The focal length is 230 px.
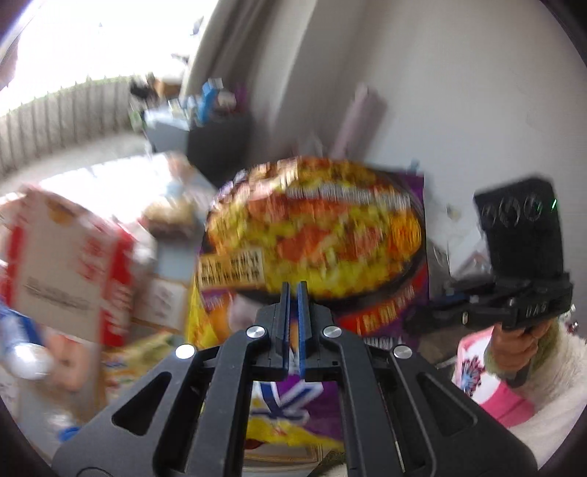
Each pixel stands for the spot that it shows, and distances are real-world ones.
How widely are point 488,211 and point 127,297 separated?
0.36 meters

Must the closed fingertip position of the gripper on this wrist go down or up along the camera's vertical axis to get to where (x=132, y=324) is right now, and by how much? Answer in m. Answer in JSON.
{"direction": "down", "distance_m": 0.061}

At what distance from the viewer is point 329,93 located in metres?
1.46

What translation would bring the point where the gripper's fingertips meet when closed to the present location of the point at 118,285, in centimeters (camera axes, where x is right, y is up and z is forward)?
(-17.7, -1.7, 3.9)

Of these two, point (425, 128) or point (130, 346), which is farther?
point (425, 128)

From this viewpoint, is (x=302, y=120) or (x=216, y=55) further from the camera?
(x=302, y=120)

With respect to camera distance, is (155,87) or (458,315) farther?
(155,87)

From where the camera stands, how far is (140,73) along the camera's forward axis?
4.287ft

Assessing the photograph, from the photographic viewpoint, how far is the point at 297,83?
117.8 cm

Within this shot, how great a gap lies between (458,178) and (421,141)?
1.247 ft

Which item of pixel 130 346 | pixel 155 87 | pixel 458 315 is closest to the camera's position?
pixel 458 315

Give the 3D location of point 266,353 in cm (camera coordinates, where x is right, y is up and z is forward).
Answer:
(-1.0, -4.2, 7.1)

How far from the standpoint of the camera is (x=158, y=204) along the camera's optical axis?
28.3 centimetres

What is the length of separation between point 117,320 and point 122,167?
0.36 metres

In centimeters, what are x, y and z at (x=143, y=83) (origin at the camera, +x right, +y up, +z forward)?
(-114.8, 113.5, 112.6)

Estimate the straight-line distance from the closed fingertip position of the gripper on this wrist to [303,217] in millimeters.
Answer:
45

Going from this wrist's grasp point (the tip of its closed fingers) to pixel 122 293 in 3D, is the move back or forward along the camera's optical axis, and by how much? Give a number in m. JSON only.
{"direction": "forward", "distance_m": 0.041}

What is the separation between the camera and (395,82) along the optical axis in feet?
4.07

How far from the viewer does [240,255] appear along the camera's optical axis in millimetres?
128

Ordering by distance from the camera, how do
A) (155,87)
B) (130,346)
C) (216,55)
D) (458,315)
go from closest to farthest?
(458,315), (130,346), (216,55), (155,87)

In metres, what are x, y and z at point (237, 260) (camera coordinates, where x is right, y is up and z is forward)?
(-0.033, -0.016, 0.128)

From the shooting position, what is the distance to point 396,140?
1431 mm

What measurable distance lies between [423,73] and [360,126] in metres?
0.67

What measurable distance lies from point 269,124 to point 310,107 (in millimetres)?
355

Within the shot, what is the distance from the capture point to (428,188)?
4.669 ft

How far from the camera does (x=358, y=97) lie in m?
1.27

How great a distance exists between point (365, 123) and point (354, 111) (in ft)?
0.46
